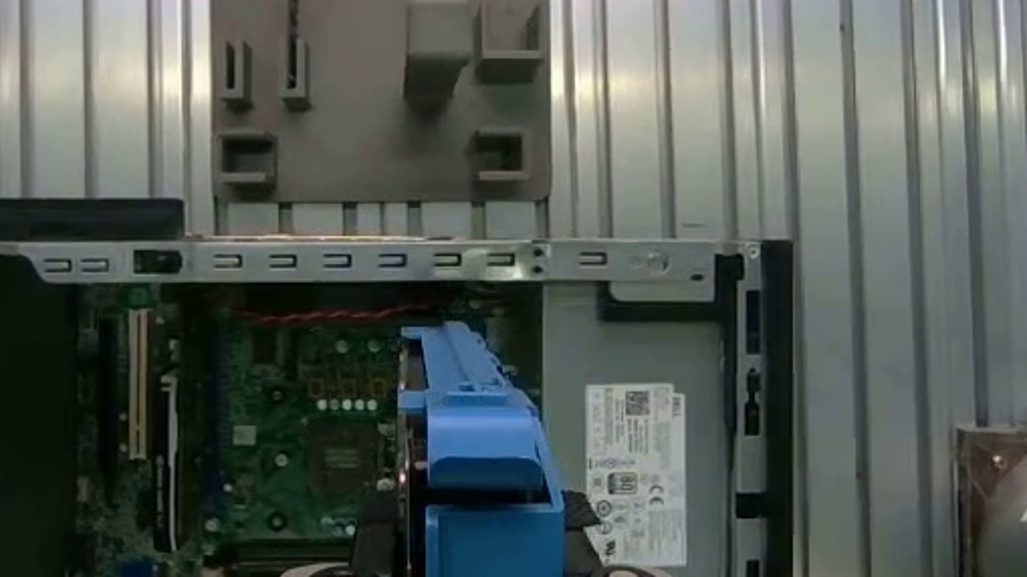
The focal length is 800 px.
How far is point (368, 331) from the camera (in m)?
0.476
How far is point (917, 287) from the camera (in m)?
0.505
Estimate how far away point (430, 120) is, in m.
0.492
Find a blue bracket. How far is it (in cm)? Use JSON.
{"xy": [495, 503], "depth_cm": 12.4}
